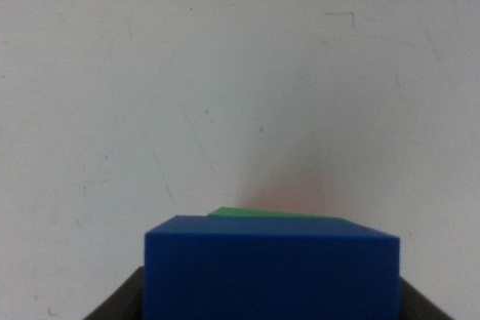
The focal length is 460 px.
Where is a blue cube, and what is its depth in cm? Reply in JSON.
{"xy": [272, 288], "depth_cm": 9.0}
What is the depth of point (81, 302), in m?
0.232
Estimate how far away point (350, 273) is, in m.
0.091
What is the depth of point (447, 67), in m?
0.241
